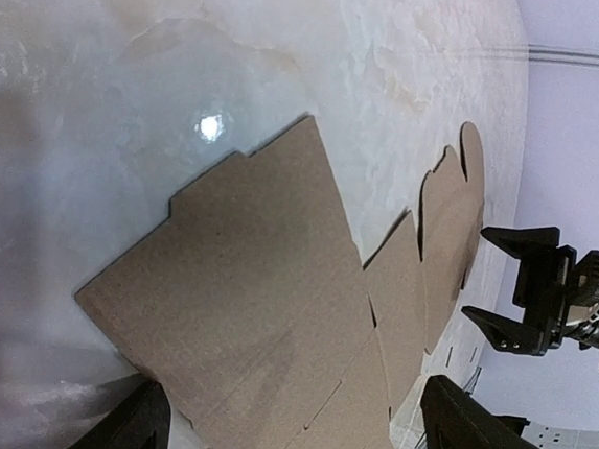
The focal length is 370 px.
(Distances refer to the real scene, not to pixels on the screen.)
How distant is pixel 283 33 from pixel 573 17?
27.56 inches

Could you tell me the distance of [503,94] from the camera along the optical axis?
1.334 ft

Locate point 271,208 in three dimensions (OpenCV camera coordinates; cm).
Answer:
(-0.9, -0.5, 12.3)

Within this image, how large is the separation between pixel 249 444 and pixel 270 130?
5.03 inches

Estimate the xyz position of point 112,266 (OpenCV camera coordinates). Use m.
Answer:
(-0.046, 0.011, 0.083)

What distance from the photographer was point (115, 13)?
69 millimetres

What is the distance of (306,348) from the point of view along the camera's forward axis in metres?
0.156

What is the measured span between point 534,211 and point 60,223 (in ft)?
2.738

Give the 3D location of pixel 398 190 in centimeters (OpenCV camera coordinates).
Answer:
(5.4, -1.8, 19.7)

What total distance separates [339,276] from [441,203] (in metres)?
0.132

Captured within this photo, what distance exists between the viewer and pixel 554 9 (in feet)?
1.560

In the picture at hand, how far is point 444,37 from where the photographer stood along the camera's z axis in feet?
0.720

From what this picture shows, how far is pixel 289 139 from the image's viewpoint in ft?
0.404

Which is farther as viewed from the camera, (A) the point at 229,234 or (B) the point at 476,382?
(B) the point at 476,382

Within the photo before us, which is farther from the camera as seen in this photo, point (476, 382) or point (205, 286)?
point (476, 382)

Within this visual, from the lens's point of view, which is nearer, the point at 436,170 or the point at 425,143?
the point at 425,143

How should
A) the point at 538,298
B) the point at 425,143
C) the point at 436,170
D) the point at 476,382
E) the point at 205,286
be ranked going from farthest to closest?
the point at 476,382, the point at 538,298, the point at 436,170, the point at 425,143, the point at 205,286

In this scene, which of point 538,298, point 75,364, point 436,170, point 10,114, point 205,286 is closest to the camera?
point 10,114

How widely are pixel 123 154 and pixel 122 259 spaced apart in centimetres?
2.6

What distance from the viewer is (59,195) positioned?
7.0 cm

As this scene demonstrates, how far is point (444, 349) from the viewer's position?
0.372 meters

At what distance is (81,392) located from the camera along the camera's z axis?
0.080 meters

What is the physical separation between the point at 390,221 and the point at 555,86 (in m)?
0.758
